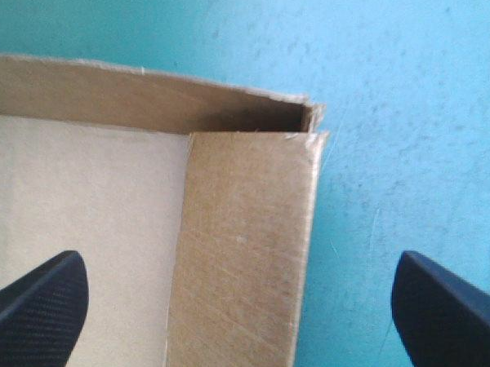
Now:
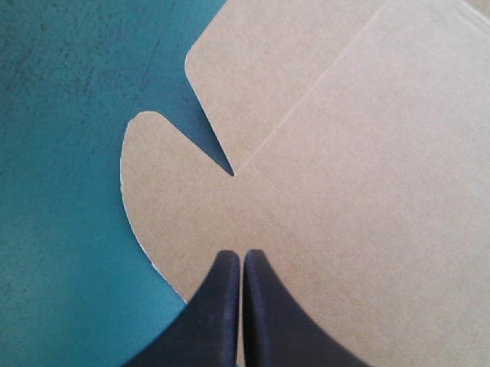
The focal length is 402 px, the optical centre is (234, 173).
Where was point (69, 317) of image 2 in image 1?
out of view
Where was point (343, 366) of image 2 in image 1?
on the gripper
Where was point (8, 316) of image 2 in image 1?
out of view
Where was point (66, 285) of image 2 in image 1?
out of view
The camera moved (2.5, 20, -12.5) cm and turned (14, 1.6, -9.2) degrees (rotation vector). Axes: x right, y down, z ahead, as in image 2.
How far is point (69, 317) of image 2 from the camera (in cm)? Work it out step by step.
In image 1: out of view, so can't triangulate
Depth by eye ≈ 32.4 cm
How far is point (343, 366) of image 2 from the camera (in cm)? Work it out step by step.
In image 1: it moves with the camera, so can't triangulate
Depth by eye ≈ 6.5 cm
